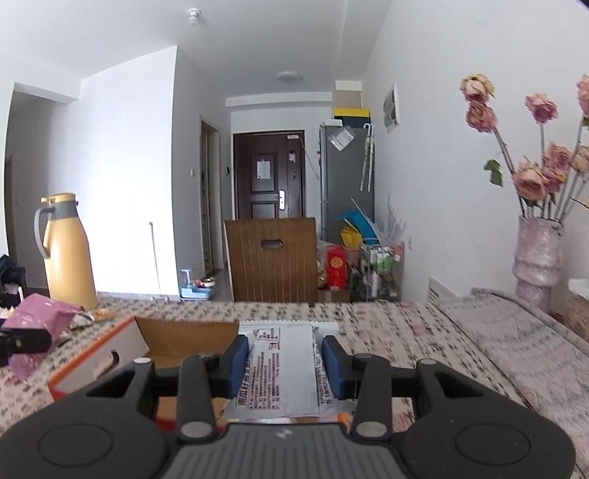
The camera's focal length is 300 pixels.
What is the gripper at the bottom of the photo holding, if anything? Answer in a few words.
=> A whitish, shiny packet
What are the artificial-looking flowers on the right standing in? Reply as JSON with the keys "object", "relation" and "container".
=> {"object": "flowers", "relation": "in", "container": "vase"}
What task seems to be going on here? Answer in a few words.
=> Moving packets, perhaps into a box
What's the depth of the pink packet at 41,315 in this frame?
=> around 171 millimeters
